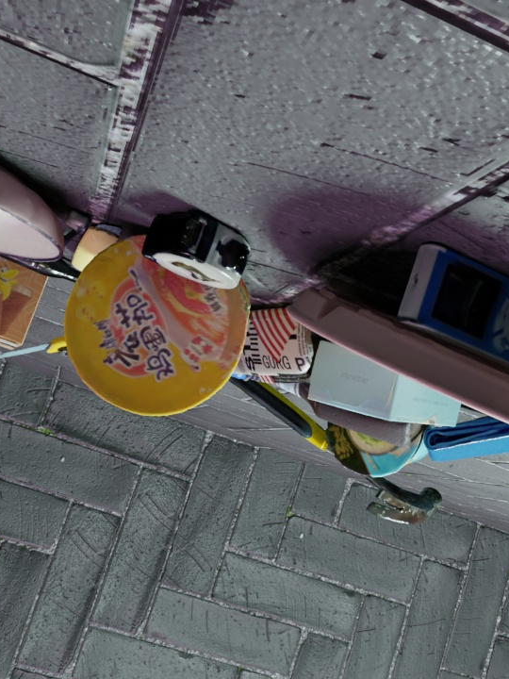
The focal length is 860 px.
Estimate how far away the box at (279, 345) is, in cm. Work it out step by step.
Endpoints: (232, 376), (317, 340)
Physical span ≈ 8.6 cm
Span in the image = sqrt((317 - 232)^2 + (376 - 340)^2) = 92 px
Depth = focal length * physical span / span in the image = 860 * 8.6 / 92 = 80.4 cm
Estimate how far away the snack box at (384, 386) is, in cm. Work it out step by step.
Endpoints: (311, 367), (458, 416)
Physical span ≈ 13.3 cm
Span in the image = sqrt((458 - 311)^2 + (416 - 367)^2) = 155 px
Depth = focal length * physical span / span in the image = 860 * 13.3 / 155 = 73.8 cm
